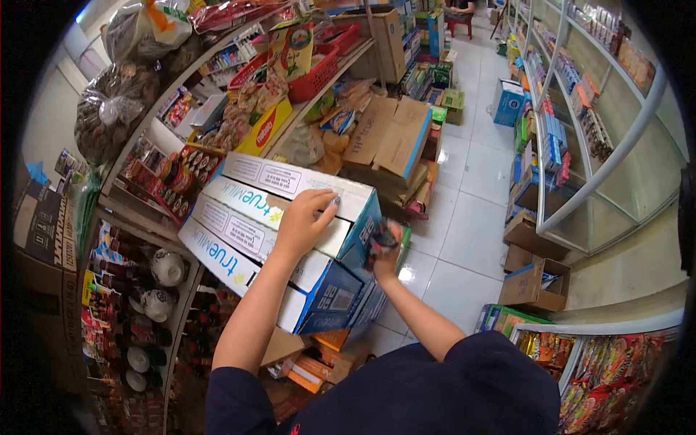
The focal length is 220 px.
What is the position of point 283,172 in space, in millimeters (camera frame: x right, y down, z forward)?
(-141, -93, 419)

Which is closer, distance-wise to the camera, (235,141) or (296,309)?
(296,309)

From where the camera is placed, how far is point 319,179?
15.27 inches

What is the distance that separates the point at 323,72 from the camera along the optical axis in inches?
25.71

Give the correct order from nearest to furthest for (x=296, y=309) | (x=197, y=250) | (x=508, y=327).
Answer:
(x=296, y=309), (x=197, y=250), (x=508, y=327)

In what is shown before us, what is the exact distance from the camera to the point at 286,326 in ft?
0.950

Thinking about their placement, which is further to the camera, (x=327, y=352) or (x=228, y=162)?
(x=327, y=352)

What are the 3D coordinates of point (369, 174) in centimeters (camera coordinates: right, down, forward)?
(7.2, -22.2, 108.8)

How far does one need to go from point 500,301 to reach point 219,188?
4.561ft

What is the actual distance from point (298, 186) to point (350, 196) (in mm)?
108

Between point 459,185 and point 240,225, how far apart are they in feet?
4.511

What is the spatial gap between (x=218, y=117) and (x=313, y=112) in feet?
1.545

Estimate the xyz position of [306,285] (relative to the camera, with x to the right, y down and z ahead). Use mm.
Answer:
(-73, 100, 322)

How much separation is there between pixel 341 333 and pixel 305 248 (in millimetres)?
649

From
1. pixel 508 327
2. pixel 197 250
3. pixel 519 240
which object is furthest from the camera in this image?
pixel 519 240

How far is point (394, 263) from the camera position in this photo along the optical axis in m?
0.431

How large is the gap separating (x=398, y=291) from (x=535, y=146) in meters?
1.278

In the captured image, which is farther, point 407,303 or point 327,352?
point 327,352

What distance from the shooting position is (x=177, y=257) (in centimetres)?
46.0

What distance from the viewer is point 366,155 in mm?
950

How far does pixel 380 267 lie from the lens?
1.367 ft

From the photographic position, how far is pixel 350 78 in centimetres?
114.3

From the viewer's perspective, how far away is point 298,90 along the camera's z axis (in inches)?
25.56
